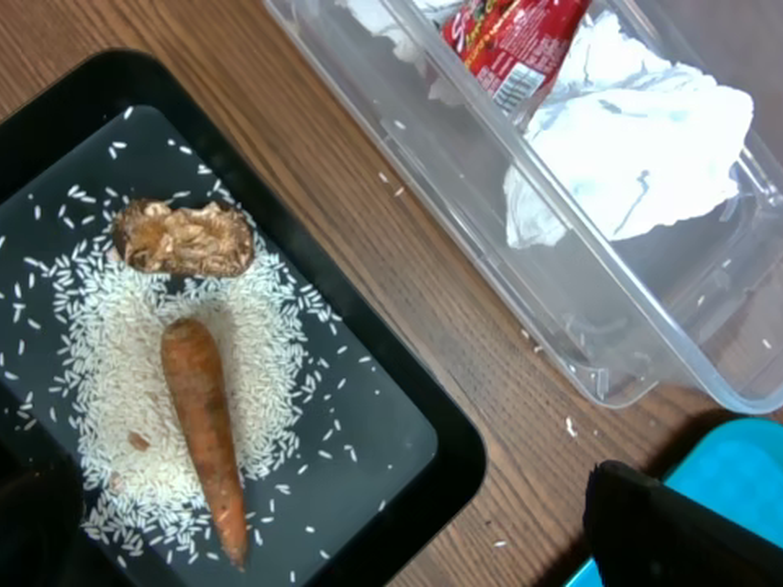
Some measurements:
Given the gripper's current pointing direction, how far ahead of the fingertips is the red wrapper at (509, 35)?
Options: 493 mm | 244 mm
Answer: 244 mm
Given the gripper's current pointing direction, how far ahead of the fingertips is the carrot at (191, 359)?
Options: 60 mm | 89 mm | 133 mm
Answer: 133 mm
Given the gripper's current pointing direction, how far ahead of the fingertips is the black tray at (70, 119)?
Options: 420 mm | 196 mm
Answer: 196 mm
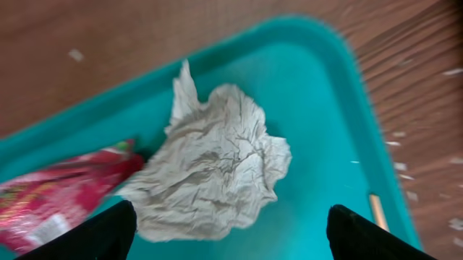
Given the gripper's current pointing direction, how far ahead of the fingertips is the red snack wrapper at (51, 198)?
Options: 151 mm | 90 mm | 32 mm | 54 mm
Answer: 54 mm
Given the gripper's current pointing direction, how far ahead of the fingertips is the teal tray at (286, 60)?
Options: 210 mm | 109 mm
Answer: 109 mm
